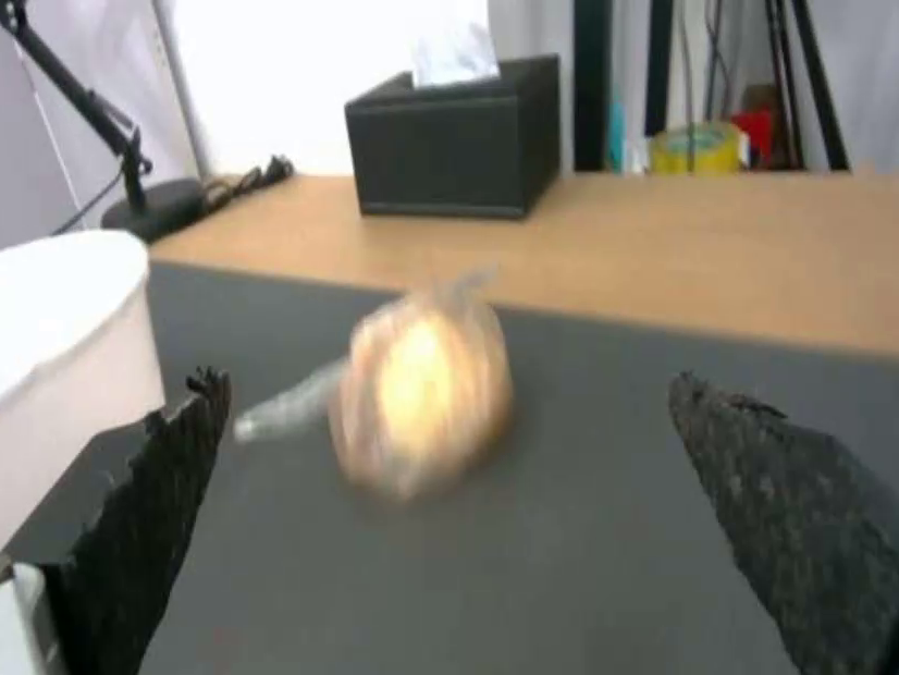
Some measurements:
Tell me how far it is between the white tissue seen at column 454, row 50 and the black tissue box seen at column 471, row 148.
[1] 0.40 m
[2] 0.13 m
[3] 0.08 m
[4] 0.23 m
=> 3
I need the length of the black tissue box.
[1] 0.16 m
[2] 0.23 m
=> 2
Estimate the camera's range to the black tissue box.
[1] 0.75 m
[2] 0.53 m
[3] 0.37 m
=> 2
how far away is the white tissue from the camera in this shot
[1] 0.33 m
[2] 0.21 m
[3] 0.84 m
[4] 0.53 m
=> 4
